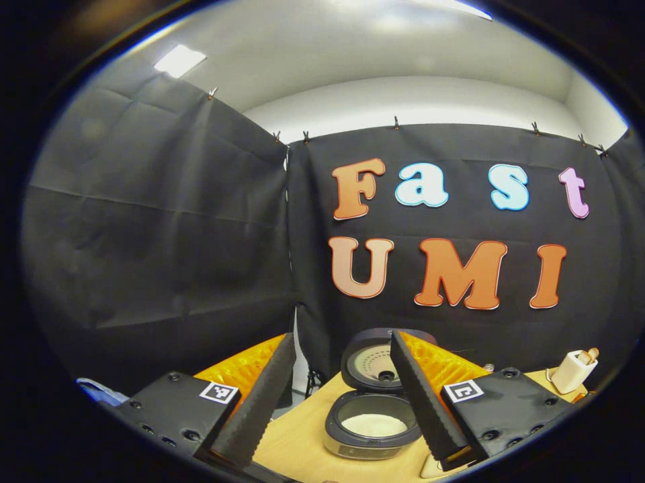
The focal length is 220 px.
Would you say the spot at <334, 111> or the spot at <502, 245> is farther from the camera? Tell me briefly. Farther: the spot at <334, 111>
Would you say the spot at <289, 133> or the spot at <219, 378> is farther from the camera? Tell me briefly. Farther: the spot at <289, 133>
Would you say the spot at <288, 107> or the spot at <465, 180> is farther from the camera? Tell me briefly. Farther: the spot at <288, 107>
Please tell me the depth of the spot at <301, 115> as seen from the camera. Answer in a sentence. I'd say 124.8cm.
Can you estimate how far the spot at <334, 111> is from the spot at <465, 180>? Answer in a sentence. My estimate is 92.9cm.
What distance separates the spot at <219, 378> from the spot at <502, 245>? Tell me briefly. 91.7cm
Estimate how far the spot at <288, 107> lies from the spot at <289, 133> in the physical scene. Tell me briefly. Roughly 37.3cm.
